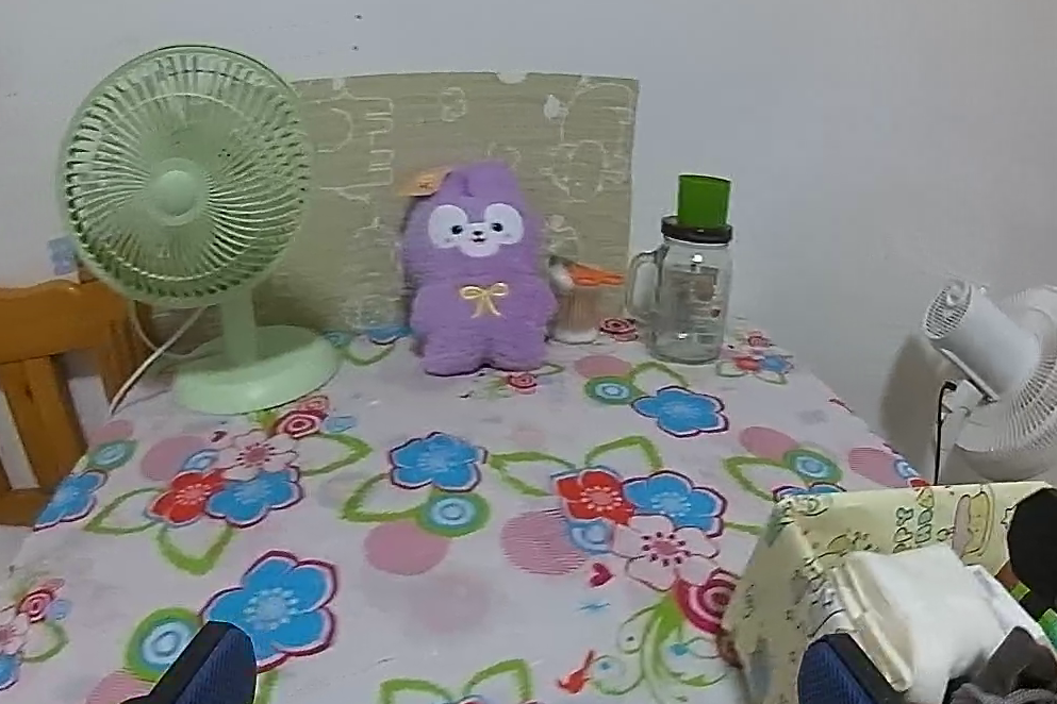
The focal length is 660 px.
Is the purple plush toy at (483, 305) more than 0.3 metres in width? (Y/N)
N
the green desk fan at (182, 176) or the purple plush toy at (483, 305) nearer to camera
Looks like the green desk fan.
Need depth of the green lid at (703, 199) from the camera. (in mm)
The depth is 578 millimetres.
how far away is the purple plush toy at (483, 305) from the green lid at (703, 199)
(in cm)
That's roughly 23.3 centimetres.
